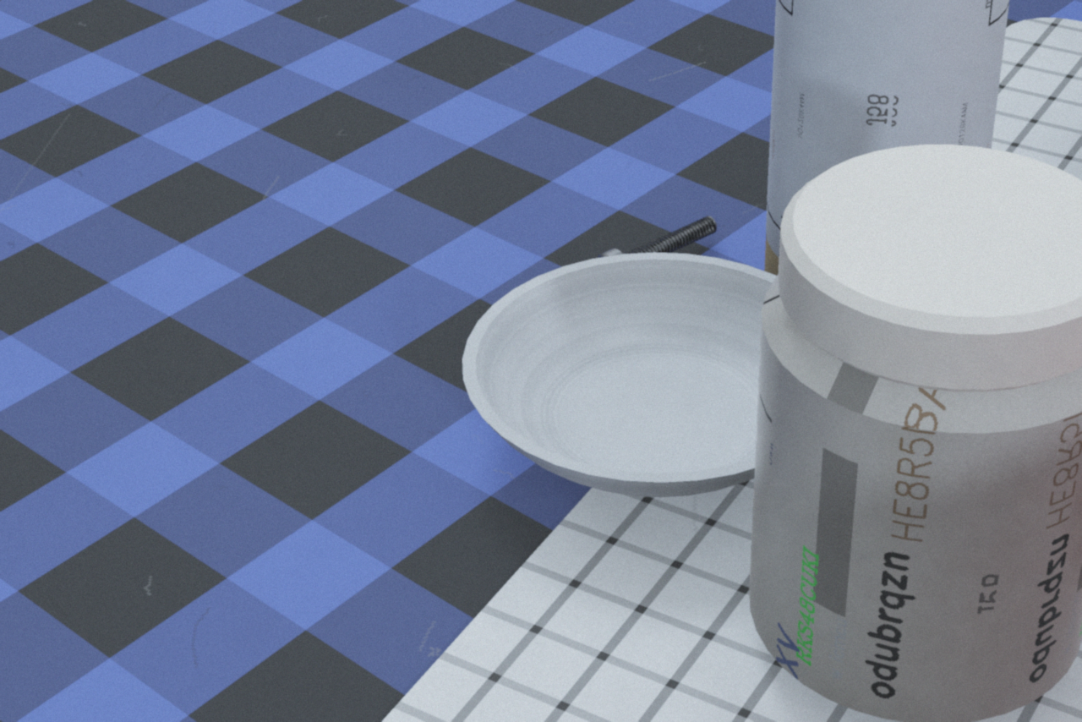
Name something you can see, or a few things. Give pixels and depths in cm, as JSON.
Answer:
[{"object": "jar", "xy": [923, 434], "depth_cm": 31.9}]

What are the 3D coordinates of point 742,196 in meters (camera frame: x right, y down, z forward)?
(0.055, -0.045, 0.525)

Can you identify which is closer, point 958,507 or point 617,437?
point 958,507

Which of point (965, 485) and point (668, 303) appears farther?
point (668, 303)

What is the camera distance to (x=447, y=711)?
0.371 m

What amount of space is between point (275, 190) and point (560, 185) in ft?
0.258

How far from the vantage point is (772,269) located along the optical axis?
47.6 centimetres

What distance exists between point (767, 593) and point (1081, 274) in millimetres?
89

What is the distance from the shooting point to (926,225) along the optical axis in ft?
1.089

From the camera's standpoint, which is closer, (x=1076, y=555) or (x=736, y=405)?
(x=1076, y=555)

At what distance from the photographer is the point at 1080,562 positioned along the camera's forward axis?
34.7 centimetres

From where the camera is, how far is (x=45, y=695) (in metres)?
0.379

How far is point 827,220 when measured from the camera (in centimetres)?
33.4

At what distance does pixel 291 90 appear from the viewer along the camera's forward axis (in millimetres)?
583

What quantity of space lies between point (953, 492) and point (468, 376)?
0.440 ft

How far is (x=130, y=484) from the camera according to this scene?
43.2 cm

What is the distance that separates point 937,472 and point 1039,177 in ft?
0.196

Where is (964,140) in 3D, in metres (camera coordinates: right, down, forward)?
(0.096, -0.050, 0.439)
